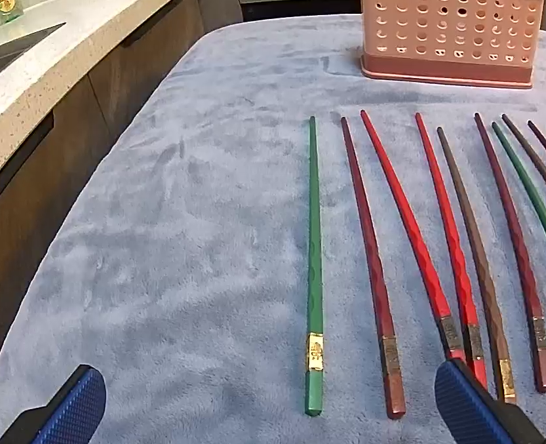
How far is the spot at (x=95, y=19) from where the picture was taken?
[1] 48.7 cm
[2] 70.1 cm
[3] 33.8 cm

[1] 48.7 cm

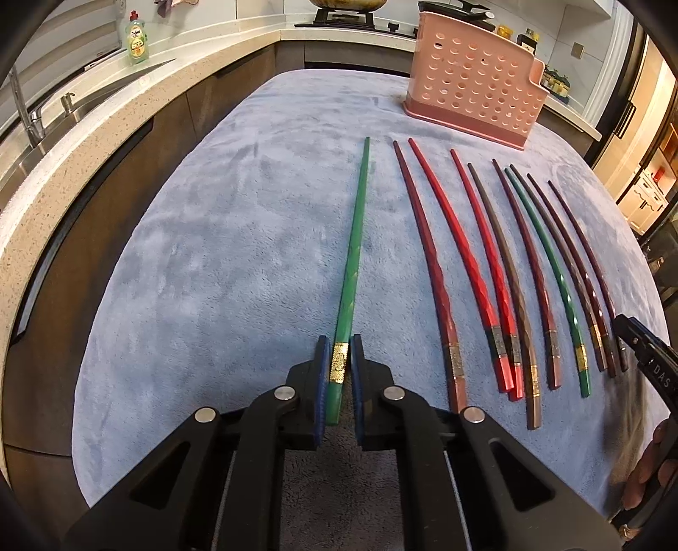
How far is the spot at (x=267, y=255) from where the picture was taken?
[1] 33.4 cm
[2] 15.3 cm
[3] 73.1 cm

[2] 15.3 cm

